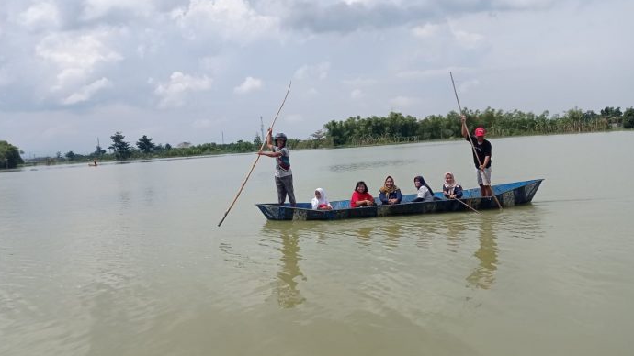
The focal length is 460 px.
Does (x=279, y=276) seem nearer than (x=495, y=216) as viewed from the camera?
Yes

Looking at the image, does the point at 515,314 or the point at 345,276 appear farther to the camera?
the point at 345,276

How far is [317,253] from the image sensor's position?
790cm

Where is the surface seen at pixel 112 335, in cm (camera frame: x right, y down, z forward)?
(-220, 170, 490)

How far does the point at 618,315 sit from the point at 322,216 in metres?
7.16

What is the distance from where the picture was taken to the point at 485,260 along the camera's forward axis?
21.5 ft

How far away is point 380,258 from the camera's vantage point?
283 inches

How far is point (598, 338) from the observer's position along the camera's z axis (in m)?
3.97

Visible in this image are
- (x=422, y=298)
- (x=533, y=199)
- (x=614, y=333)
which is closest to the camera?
(x=614, y=333)

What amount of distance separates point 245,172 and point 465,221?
2626 cm

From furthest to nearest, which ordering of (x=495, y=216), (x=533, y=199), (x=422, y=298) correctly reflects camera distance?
(x=533, y=199) > (x=495, y=216) > (x=422, y=298)

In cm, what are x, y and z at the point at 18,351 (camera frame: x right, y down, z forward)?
(-305, 179, 465)

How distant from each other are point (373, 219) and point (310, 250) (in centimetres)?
298

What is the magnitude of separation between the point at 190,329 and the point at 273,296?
1.21 metres

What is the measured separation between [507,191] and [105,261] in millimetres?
9050

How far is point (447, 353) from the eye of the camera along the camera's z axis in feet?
12.9

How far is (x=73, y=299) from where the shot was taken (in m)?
6.23

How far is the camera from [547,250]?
6.82 metres

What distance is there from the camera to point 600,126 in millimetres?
77388

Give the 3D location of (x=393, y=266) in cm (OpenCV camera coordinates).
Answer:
(112, 129, 664)

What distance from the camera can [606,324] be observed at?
421 centimetres

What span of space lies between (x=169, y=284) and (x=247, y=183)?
17238 mm

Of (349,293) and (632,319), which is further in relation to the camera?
(349,293)
